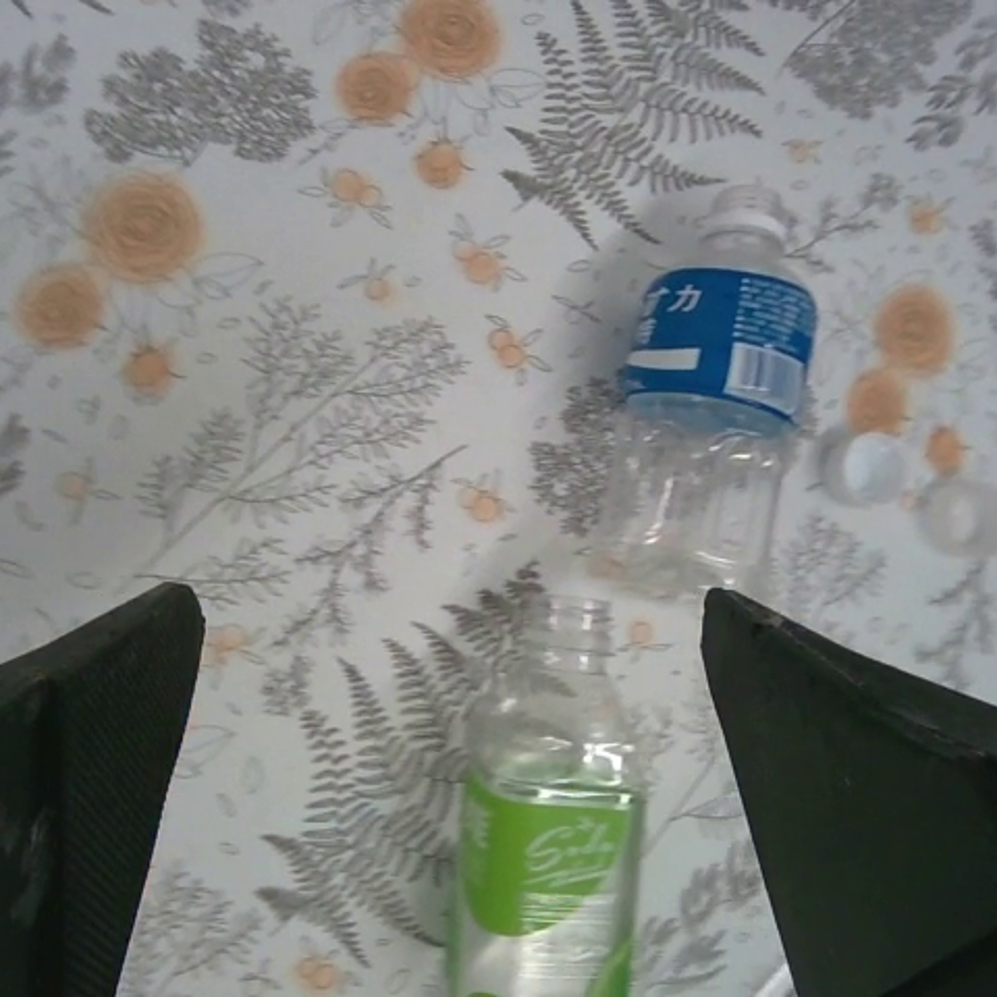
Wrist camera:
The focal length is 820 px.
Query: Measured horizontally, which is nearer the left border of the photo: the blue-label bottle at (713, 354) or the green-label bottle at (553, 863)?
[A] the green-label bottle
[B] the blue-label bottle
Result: A
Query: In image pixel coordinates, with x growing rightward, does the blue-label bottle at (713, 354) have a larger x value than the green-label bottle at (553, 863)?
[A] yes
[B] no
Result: A
